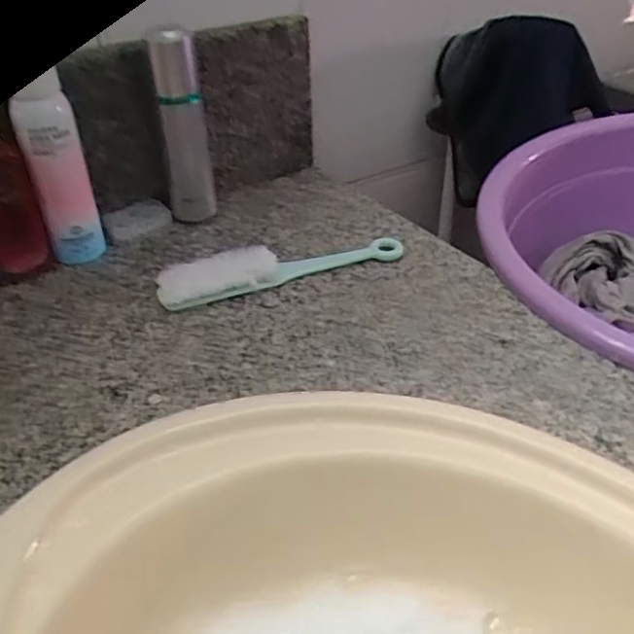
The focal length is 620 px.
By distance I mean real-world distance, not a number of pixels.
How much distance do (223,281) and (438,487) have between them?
0.234m

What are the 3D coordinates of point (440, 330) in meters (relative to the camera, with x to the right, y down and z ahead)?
(0.092, 0.010, 0.459)

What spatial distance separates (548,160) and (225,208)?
1.135 feet

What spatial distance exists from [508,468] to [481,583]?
0.242ft

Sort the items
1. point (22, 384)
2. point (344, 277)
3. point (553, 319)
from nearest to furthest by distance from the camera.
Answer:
point (22, 384) → point (553, 319) → point (344, 277)

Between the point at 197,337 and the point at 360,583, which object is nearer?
the point at 360,583

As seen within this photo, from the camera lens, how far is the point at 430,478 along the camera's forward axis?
1.177ft

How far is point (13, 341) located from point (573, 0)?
103.1cm

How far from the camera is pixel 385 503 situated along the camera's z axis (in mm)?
366

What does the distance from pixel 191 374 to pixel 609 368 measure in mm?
288

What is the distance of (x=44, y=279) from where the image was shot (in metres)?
0.521

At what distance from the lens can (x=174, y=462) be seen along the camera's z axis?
355 mm

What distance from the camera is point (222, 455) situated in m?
0.362

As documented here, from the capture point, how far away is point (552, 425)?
0.383 m

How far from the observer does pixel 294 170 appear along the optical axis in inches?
26.65

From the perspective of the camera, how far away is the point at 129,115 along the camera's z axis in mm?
536

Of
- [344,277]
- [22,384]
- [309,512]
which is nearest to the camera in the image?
[309,512]

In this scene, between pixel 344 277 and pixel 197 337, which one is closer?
pixel 197 337

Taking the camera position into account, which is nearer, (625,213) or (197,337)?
(197,337)

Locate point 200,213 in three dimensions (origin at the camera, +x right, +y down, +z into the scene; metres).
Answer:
(-0.109, -0.097, 0.579)

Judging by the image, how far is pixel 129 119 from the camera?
1.767ft

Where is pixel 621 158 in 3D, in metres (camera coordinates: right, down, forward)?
(0.335, -0.174, 0.677)

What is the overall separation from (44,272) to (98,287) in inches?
2.08
